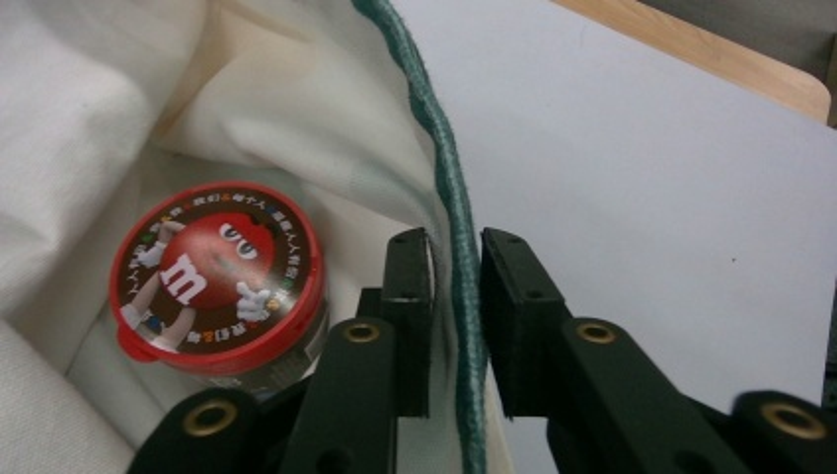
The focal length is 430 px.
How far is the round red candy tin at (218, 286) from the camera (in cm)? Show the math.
True span ≈ 6.4 cm
Opposite edges: (111, 286), (324, 286)
Span in the image = 324 - 111 = 213 px
Distance = focal length * true span / span in the image = 430 * 6.4 / 213 = 12.9 cm
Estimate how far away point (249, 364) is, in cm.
13.0
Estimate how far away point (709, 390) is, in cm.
20.5
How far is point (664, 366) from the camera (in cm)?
20.9
